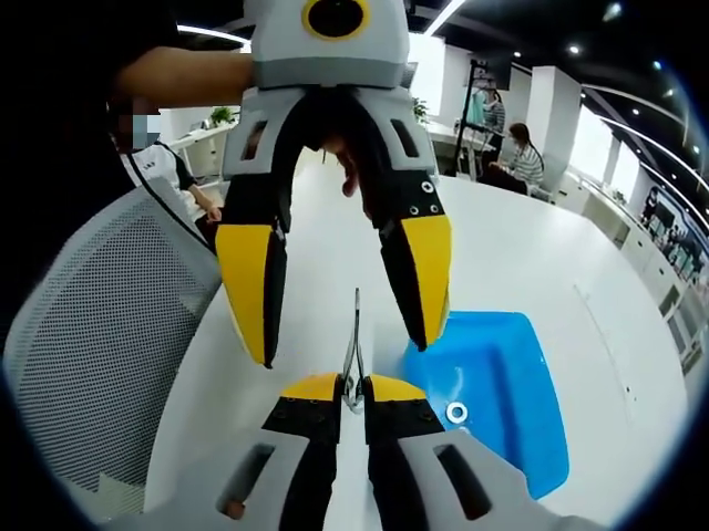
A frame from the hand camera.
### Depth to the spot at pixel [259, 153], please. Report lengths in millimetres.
Approx. 79 mm.

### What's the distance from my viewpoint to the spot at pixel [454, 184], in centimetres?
Approx. 58.7 cm.

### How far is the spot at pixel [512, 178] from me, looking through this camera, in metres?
Approx. 1.571 m.

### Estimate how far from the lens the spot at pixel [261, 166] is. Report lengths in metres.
Approx. 0.078 m.

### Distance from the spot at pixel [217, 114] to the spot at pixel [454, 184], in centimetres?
Approx. 360.7 cm.

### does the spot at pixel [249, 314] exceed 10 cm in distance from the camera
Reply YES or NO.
NO.

